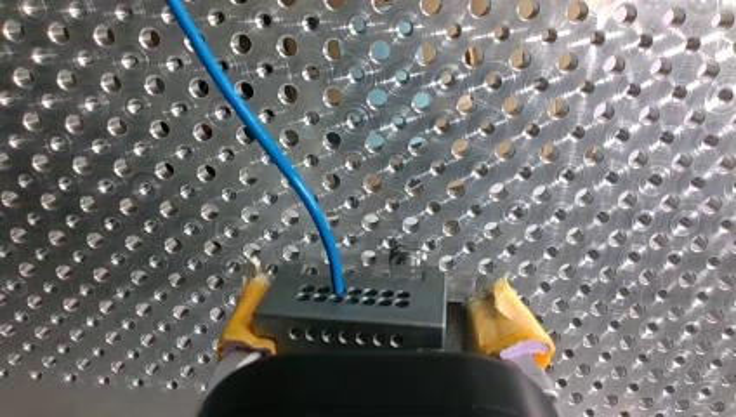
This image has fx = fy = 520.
### Determine whether the spot at (509,205) is positioned at a distance of less than 30 cm from the camera.
Yes.

### How far off is the worktop @ (565,157) from the spot at (455,219)? [centimeters]
5.8

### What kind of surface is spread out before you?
A shiny metal surface full of round holes

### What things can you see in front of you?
A blue cable, a dark box with holes, yellow-wrapped gripper fingers, and a perforated panel

### Find the distance between the spot at (686,160) and the camera. [centimeters]
24.1

### What's the distance from my viewpoint to the worktop @ (565,157)? [centimeters]
24.2

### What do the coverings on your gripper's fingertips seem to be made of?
Yellow tape or a similar wrapping

